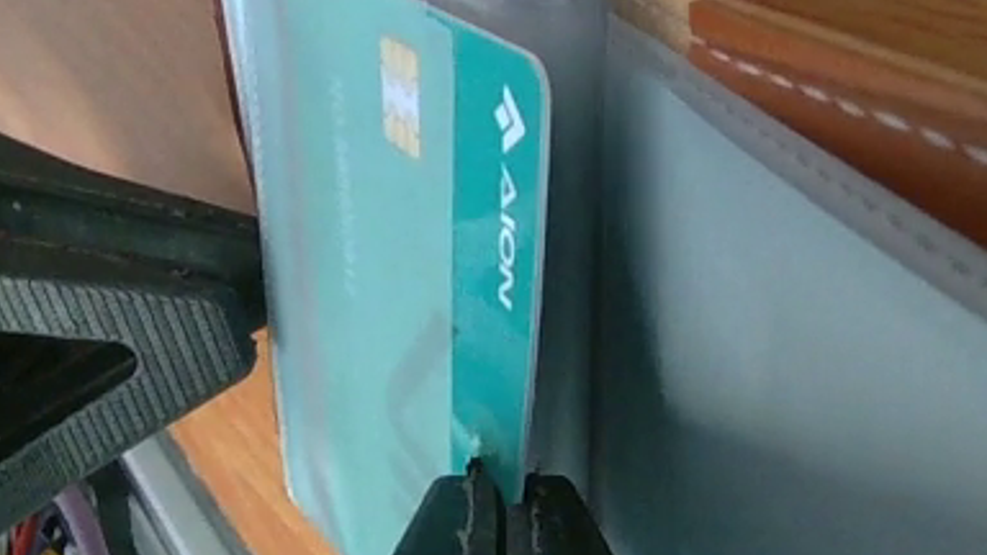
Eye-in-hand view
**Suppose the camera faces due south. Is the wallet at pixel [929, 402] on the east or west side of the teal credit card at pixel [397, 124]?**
West.

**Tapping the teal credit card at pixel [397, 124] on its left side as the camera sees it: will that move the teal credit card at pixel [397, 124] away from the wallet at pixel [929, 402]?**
No.

